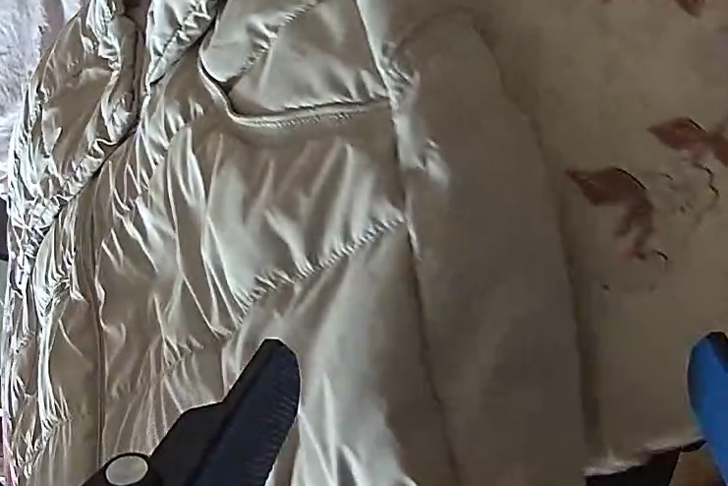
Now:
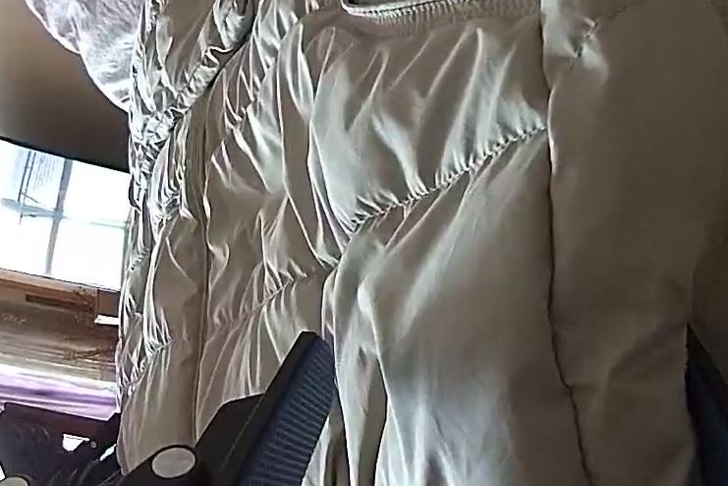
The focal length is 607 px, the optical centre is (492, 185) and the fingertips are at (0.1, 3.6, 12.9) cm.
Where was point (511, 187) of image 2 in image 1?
[384, 266]
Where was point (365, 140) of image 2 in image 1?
[261, 230]
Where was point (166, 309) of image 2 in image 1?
[64, 386]
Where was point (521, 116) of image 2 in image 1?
[386, 212]
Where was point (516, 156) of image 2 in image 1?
[386, 243]
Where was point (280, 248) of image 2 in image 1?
[177, 324]
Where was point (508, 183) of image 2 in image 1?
[382, 263]
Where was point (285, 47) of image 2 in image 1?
[174, 147]
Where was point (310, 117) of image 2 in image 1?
[205, 211]
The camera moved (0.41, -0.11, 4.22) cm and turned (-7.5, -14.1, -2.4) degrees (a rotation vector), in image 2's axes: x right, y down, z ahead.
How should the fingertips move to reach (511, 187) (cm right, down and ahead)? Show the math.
Same point in image 1: (384, 266)
Lens distortion: too large to triangulate
Estimated depth ≈ 11.0 cm
Right of the camera = (x - centre x) × depth / focal length = (511 - 492) × 11.0 / 607 = 0.3 cm
Down from the camera = (y - centre y) × depth / focal length = (187 - 185) × 11.0 / 607 = 0.0 cm
Offset = (right, down, depth) - fingertips = (0.3, 0.0, 11.0) - (0.1, 3.6, 12.9) = (0.2, -3.6, -1.9) cm
Between the fingers? no
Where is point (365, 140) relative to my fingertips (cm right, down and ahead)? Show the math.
Same point in image 1: (261, 230)
Lens distortion: too large to triangulate
Estimated depth ≈ 15.9 cm
Right of the camera = (x - centre x) × depth / focal length = (365 - 492) × 15.9 / 607 = -3.3 cm
Down from the camera = (y - centre y) × depth / focal length = (140 - 185) × 15.9 / 607 = -1.2 cm
Offset = (right, down, depth) - fingertips = (-3.3, -1.2, 15.9) - (0.1, 3.6, 12.9) = (-3.4, -4.8, 3.0) cm
Between the fingers? no
